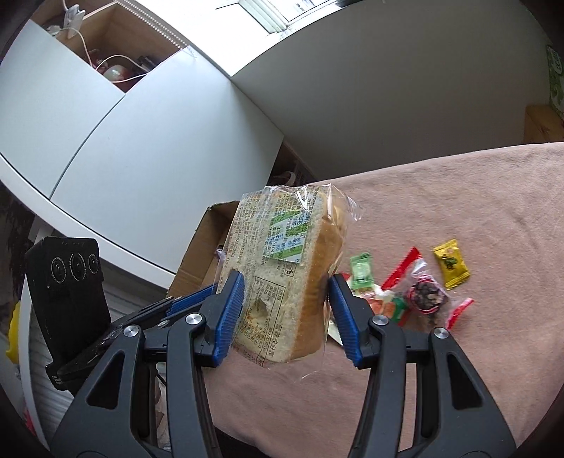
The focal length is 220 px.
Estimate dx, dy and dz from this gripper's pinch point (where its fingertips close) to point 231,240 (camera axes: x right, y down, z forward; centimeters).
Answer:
(-3.6, -2.4, 1.3)

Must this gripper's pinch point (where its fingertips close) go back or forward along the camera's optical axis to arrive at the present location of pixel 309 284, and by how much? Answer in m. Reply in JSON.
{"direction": "back", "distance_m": 0.030}

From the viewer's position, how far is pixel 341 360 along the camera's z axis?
181 millimetres

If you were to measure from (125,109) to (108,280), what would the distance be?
424mm

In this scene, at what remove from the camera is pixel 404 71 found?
1.393 feet

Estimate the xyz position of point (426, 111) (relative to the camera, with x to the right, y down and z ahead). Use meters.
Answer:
(0.445, -0.346, 0.500)

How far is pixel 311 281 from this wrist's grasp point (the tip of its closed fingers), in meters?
0.03

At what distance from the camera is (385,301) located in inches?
7.29

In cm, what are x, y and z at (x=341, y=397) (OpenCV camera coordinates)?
(5.7, 17.3, 15.6)

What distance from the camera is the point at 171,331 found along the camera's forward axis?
0.06 meters

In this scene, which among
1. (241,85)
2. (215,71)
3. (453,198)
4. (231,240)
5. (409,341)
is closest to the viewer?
(409,341)

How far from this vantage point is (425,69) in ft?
1.27

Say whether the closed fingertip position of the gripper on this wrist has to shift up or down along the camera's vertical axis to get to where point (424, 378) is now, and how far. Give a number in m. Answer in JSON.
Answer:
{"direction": "down", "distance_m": 0.019}

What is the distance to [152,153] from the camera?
0.42 meters

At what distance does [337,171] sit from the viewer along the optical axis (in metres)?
0.88

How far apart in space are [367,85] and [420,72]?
0.17 metres

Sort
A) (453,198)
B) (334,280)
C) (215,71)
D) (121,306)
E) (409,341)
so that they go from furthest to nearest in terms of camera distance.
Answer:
(215,71)
(121,306)
(453,198)
(334,280)
(409,341)

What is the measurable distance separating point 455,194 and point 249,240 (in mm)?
225

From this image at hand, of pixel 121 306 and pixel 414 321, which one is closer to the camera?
pixel 414 321

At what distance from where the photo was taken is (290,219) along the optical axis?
11.4 centimetres

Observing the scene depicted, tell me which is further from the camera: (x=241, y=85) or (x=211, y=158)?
(x=241, y=85)

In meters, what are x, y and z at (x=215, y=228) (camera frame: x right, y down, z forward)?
(-0.140, 0.014, 0.438)

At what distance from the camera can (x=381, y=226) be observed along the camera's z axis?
23.5 centimetres

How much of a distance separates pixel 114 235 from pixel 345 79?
28.08 inches

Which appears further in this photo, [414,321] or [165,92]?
[165,92]

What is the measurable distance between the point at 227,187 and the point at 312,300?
0.53 meters

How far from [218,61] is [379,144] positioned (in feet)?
2.08
